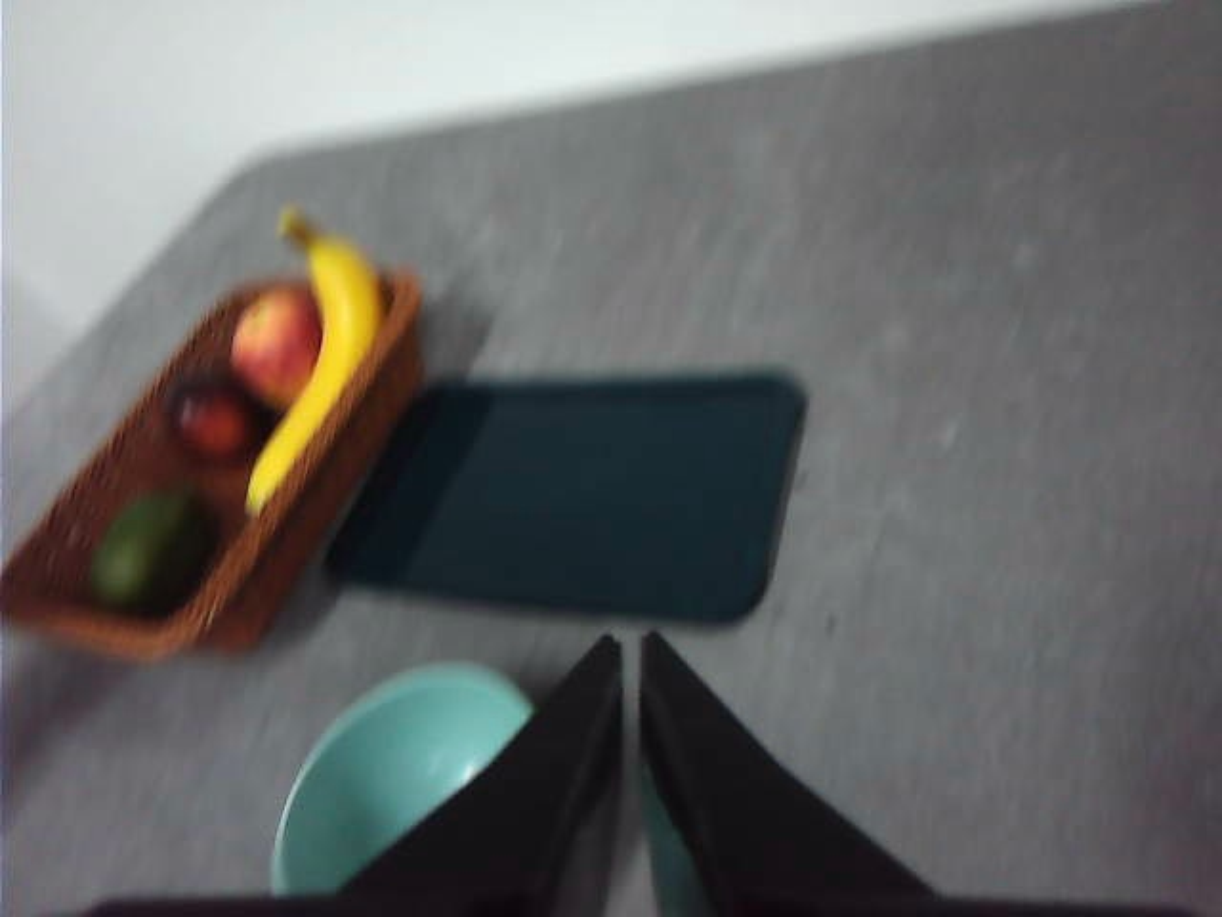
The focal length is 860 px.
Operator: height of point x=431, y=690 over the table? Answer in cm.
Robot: approx. 4.9cm
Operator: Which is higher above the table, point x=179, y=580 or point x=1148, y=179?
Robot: point x=179, y=580
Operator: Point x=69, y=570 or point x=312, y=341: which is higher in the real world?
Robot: point x=312, y=341
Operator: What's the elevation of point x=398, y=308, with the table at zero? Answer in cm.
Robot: approx. 6.2cm
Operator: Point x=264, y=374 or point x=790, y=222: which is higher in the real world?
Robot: point x=264, y=374
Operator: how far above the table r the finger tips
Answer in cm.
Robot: approx. 24.5cm
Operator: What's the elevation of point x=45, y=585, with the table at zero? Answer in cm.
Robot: approx. 4.2cm
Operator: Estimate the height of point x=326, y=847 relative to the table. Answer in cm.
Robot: approx. 3.6cm
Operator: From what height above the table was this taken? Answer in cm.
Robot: approx. 35.2cm
